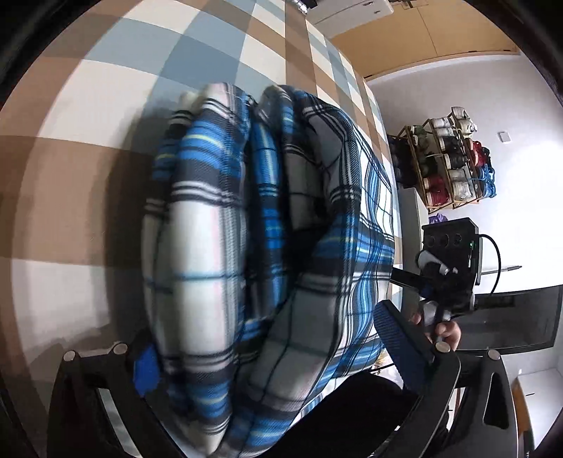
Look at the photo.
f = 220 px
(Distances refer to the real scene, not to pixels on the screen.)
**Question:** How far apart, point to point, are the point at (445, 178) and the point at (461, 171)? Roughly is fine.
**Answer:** Roughly 12 centimeters.

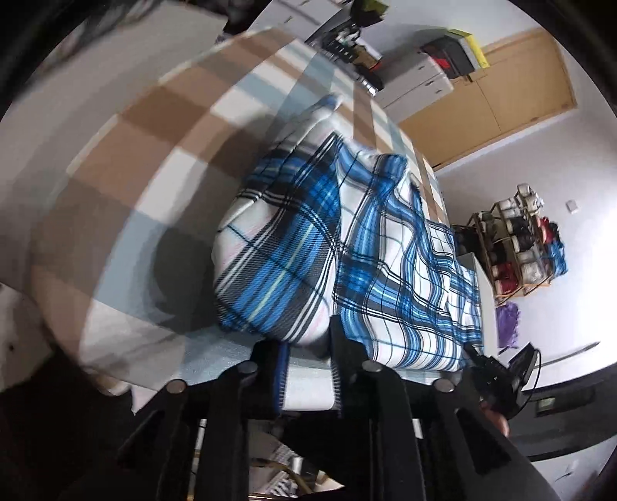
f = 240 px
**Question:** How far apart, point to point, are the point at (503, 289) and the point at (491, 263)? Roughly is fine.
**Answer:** Roughly 18 centimeters.

